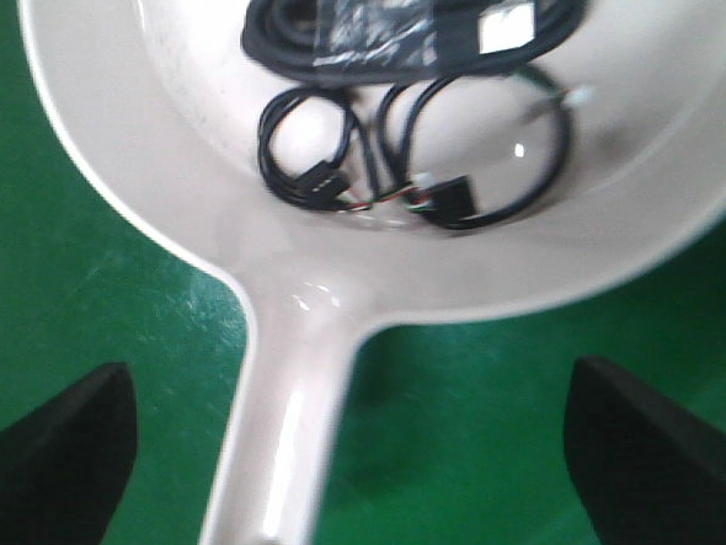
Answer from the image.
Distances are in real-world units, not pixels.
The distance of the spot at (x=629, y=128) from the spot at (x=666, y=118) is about 11 millimeters.
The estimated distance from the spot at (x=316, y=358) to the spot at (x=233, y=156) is 96 millimeters.
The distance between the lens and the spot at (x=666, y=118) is 187 millimeters.
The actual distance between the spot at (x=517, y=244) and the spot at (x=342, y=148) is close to 70 millimeters.
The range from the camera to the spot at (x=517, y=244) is 189 millimeters.
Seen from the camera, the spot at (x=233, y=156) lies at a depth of 230 millimeters.
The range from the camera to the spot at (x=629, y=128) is 194 millimeters.
